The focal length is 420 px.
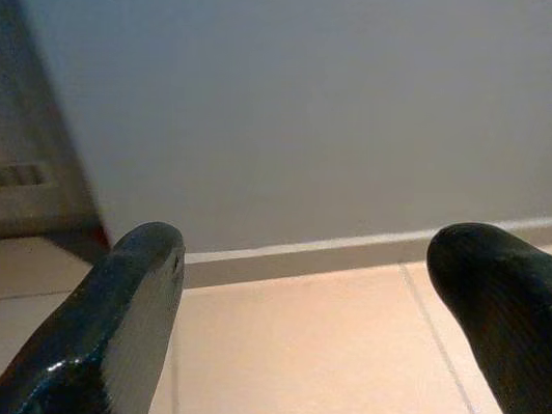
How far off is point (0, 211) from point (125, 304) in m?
1.02

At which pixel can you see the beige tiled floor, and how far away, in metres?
[302,377], 0.805 metres

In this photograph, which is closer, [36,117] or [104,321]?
[104,321]

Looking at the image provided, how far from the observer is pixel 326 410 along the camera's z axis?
768 millimetres

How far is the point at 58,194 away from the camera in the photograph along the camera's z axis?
89.7 cm

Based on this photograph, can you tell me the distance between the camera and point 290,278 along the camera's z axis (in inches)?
37.28

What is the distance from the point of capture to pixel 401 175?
2.631 feet

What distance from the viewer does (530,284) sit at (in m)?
0.07

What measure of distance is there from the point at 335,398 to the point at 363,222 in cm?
35.5

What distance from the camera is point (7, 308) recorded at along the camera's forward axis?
0.86 m

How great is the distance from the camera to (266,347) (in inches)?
33.11

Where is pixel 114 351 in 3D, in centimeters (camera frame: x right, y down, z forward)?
(-2.4, 2.1, 6.2)

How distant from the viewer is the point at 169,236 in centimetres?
9.5

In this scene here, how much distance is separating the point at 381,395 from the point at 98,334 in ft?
2.73

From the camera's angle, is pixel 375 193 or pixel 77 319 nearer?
pixel 77 319

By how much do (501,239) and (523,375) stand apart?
26 millimetres

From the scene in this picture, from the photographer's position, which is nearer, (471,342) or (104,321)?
(104,321)

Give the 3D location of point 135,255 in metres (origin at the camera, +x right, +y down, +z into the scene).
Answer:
(-0.027, 0.009, 0.079)
